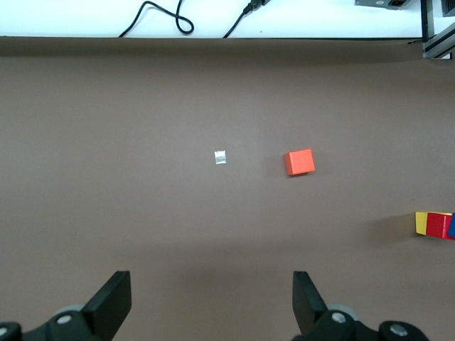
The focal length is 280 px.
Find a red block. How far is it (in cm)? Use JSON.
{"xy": [438, 223], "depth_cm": 57.8}
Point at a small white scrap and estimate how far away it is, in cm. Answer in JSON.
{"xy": [220, 155], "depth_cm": 63.2}
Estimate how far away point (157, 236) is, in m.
0.62
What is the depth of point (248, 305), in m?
0.62
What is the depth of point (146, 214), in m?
0.62
